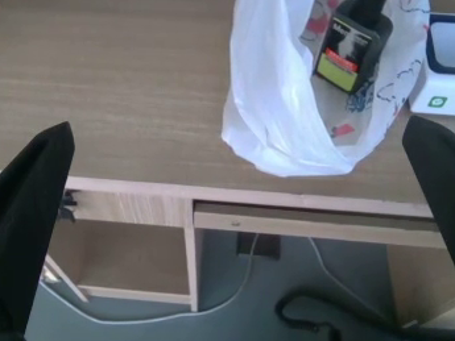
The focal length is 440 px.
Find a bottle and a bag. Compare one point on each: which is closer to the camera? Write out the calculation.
Bottle: pixel (359, 32), depth ≈ 45.7 cm
Bag: pixel (303, 129), depth ≈ 35.7 cm
Comparison: 35.7 < 45.7
Answer: bag
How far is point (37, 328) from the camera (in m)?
1.033
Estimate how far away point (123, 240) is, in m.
1.023
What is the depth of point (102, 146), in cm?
47.6
